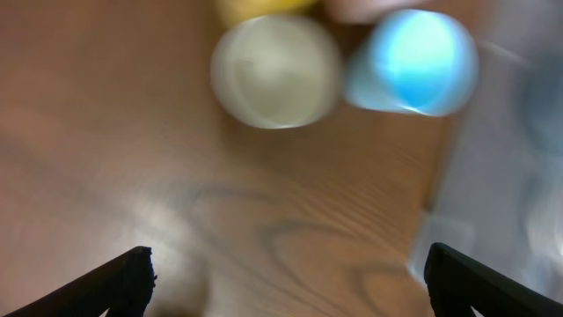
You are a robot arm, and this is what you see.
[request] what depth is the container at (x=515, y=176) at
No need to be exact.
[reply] 35 cm
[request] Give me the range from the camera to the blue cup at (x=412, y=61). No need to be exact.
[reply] 22 cm
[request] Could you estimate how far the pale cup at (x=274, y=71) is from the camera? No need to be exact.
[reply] 28 cm
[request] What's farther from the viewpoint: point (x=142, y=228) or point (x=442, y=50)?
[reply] Point (x=142, y=228)
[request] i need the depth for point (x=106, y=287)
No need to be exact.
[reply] 7 cm
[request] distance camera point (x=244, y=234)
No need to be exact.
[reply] 28 cm
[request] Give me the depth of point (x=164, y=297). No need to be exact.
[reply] 27 cm
